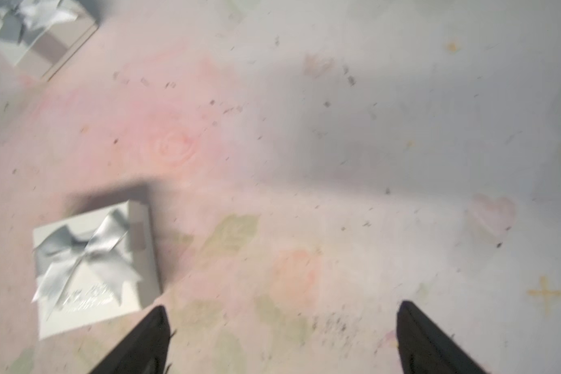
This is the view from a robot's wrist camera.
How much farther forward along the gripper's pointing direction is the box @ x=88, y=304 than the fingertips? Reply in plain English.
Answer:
6.7 cm more.
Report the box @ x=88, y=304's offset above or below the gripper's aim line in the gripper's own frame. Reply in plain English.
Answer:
Move the gripper 8.6 cm down.
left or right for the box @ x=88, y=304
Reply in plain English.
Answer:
Left, I think.
